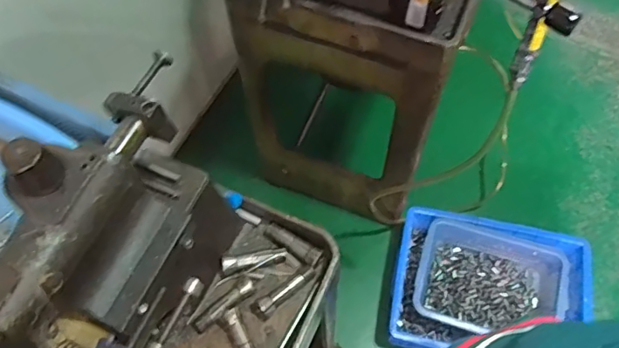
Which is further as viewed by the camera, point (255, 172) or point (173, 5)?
point (255, 172)

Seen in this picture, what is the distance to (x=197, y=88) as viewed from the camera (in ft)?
4.463

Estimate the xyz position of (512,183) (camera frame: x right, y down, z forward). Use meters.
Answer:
(0.527, 0.025, 1.389)

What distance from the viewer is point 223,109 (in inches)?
54.35

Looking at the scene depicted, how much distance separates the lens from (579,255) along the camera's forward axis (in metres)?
1.209

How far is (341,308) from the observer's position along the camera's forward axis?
1250 mm

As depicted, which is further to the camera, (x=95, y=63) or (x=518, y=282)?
(x=518, y=282)

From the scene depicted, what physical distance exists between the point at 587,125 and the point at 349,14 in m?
1.026

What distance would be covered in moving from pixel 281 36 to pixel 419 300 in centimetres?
67.6

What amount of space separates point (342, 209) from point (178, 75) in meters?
0.530

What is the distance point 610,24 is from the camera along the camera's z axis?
1.658 meters

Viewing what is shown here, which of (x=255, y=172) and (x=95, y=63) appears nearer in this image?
(x=95, y=63)

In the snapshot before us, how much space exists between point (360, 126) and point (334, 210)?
0.228 m

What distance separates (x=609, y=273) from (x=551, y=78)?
1.878 ft

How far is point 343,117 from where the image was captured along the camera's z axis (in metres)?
1.367

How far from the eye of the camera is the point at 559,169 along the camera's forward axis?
4.688ft

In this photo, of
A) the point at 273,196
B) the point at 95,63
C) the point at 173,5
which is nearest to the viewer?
the point at 95,63

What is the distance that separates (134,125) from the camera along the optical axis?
44.7 cm

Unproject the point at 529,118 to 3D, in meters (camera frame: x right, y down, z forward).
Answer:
(0.608, -0.154, 1.483)

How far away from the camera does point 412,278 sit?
124.3 cm

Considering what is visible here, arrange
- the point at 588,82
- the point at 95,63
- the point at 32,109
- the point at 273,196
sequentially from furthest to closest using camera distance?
1. the point at 588,82
2. the point at 273,196
3. the point at 95,63
4. the point at 32,109

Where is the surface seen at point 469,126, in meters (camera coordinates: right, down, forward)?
(0.447, -0.132, 1.500)

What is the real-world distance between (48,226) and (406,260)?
3.225 feet
